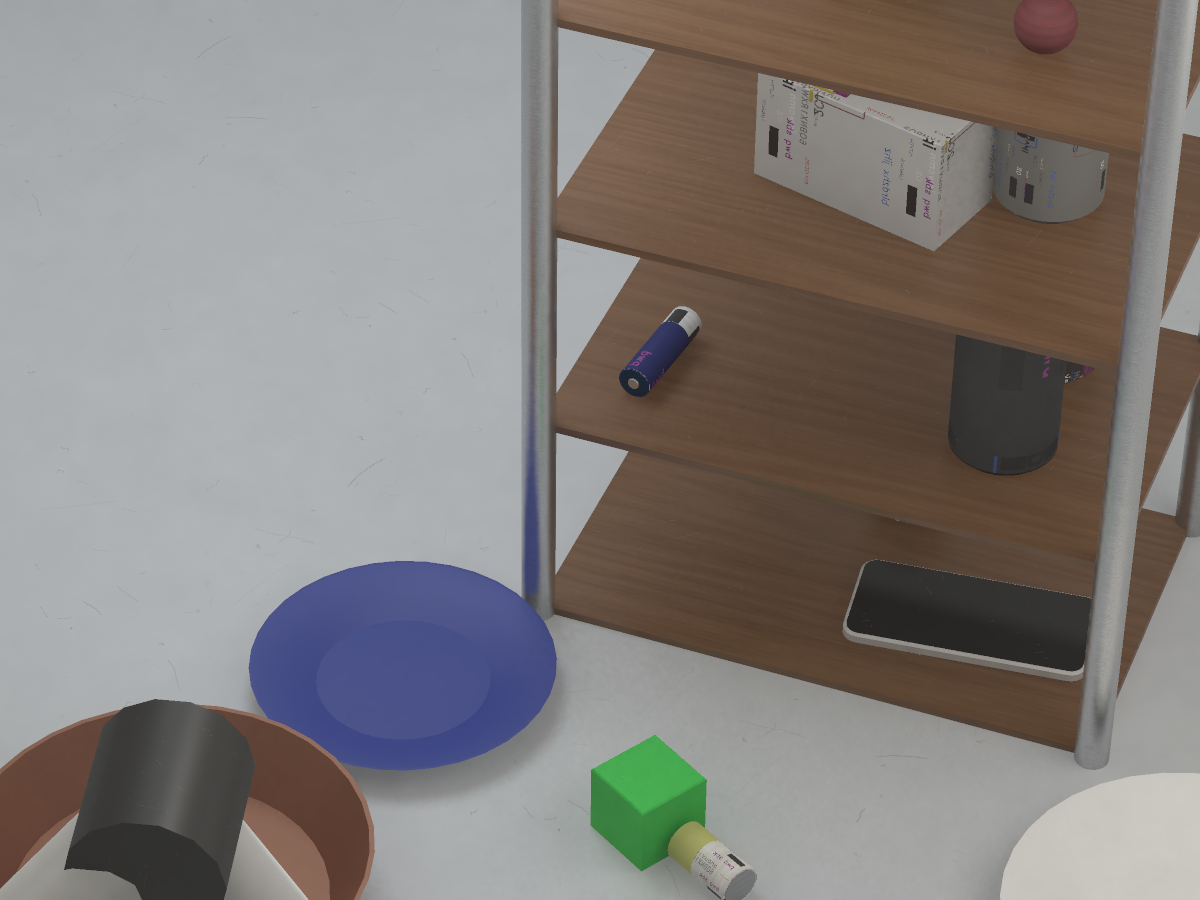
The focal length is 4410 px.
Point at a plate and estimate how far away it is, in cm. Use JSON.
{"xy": [404, 664], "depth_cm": 271.0}
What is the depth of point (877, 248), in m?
2.548
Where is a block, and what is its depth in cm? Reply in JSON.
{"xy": [645, 800], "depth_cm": 255.9}
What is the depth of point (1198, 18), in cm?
247.0
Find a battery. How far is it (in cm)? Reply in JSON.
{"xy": [660, 351], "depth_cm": 267.8}
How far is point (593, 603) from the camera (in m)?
2.753
